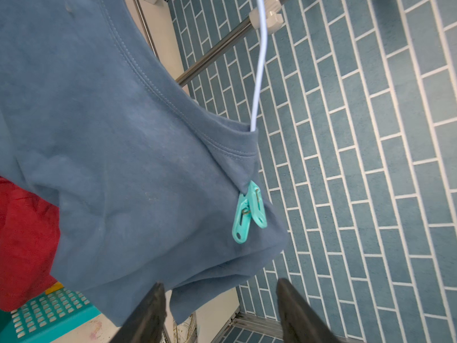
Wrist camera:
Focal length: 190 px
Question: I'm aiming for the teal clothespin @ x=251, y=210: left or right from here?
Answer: right

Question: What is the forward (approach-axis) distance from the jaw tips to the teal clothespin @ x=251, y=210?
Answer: 63 millimetres

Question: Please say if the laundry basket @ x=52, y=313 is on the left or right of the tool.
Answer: left

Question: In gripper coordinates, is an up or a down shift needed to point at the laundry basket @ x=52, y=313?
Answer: down

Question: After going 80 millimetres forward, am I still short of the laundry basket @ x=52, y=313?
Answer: yep

